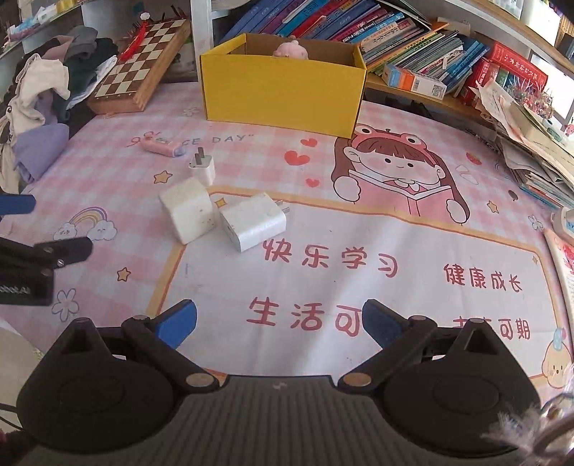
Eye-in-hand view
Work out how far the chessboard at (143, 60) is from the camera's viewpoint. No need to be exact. 423 mm
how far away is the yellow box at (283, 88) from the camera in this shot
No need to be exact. 339 mm
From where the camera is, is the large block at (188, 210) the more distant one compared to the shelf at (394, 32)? No
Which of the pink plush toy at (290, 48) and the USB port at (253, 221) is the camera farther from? The pink plush toy
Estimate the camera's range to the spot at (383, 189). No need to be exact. 321 mm
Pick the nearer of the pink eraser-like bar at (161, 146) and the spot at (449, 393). The spot at (449, 393)
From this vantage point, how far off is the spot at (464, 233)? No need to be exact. 284 mm
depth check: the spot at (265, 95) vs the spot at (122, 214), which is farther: The spot at (265, 95)
